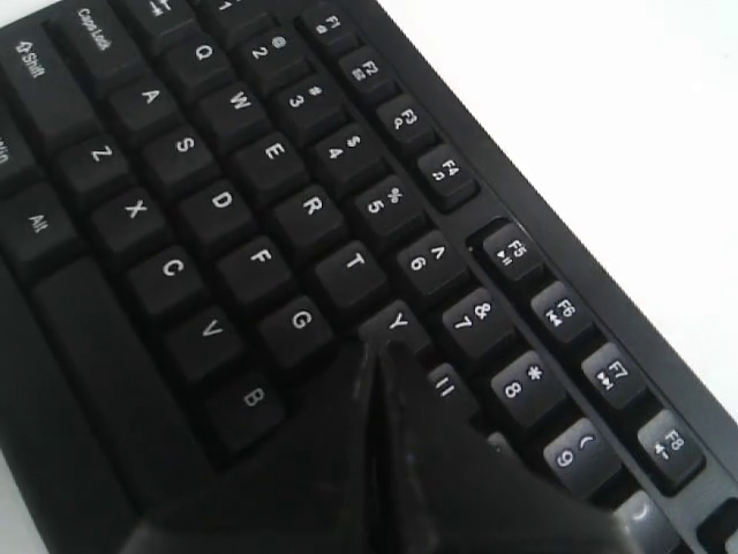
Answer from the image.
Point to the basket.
not in this picture
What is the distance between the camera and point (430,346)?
0.137 m
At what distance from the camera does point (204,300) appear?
0.138 m
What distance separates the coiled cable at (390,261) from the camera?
no coiled cable in this image
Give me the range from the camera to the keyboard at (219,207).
0.146 m
